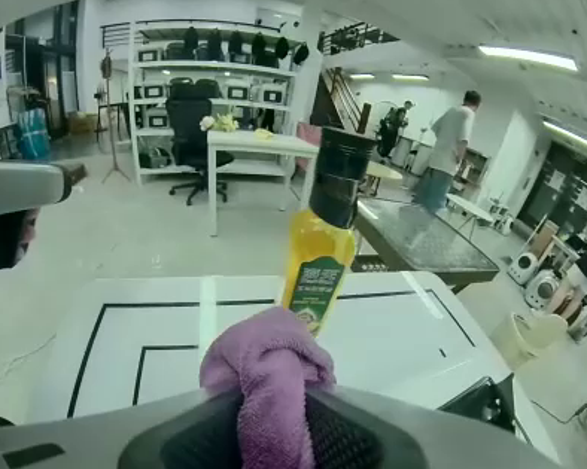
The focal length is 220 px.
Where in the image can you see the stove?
[481,398]

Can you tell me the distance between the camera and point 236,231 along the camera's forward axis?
194.2 centimetres

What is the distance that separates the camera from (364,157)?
129 mm

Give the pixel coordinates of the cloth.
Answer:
[276,420]

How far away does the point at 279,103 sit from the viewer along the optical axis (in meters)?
2.75

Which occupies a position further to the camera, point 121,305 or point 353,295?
point 353,295

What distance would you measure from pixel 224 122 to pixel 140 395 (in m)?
1.94

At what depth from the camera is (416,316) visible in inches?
11.85

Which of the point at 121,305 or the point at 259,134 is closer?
the point at 121,305

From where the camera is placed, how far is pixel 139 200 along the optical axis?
7.112ft

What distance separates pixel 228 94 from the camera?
2.42m

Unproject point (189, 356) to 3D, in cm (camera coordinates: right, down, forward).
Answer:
(-10.4, 12.1, 19.0)

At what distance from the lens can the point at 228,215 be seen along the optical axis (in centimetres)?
218.1

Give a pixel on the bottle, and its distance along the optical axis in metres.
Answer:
[327, 243], 0.150 metres

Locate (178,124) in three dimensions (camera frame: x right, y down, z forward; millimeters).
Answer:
(-1142, -1153, 2048)

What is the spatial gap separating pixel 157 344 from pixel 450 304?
0.45 meters

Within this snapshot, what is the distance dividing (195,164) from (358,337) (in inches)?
91.21

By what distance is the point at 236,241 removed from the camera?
181.2 centimetres

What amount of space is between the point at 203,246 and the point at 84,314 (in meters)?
1.56

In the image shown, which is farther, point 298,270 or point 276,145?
point 276,145
